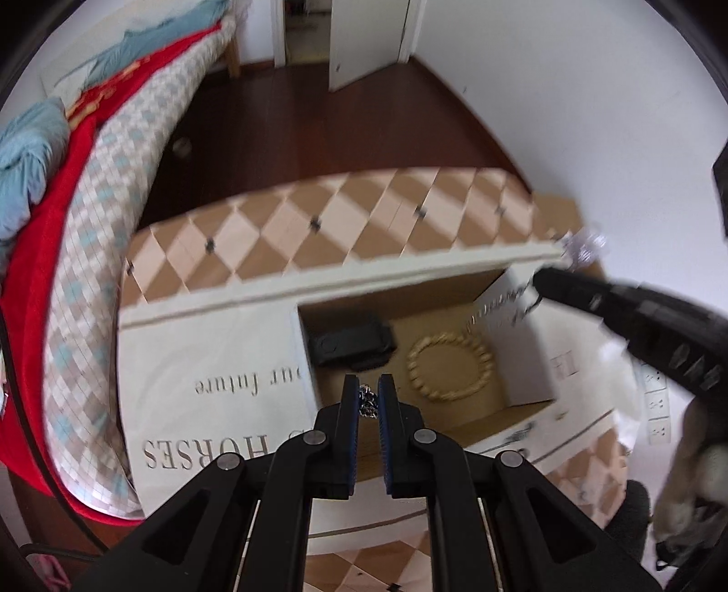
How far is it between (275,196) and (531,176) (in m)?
1.03

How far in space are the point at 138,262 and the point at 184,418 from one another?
197mm

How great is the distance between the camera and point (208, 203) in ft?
2.71

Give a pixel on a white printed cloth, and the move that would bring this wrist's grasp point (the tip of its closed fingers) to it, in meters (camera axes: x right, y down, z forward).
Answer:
(205, 346), offset (-0.153, 0.001, 0.102)

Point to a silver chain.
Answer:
(367, 404)

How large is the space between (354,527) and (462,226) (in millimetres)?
338

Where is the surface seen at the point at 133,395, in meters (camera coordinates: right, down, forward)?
(-0.241, 0.090, 0.204)

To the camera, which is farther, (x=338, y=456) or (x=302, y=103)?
(x=302, y=103)

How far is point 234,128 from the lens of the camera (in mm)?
989

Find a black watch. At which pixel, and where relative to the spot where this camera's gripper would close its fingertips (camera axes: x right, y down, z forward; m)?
[351, 342], offset (-0.010, -0.011, 0.066)

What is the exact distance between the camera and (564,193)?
0.73m

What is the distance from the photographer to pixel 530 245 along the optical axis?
31.4 centimetres

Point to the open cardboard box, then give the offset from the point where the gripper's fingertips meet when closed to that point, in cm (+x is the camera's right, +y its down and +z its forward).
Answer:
(523,364), offset (13.7, 1.4, 8.1)

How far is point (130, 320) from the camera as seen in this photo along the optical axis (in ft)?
0.76

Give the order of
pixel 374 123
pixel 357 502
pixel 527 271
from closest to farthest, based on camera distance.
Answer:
pixel 357 502 → pixel 527 271 → pixel 374 123

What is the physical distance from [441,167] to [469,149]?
25.8 centimetres

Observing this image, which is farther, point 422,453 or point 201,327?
point 201,327

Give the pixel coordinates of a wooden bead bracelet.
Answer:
(448, 374)

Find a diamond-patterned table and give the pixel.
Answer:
(364, 219)

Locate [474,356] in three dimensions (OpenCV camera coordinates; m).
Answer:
(0.105, 0.046, 0.253)

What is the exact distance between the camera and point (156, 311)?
238 millimetres

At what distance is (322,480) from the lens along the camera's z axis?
65mm

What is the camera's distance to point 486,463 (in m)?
0.07
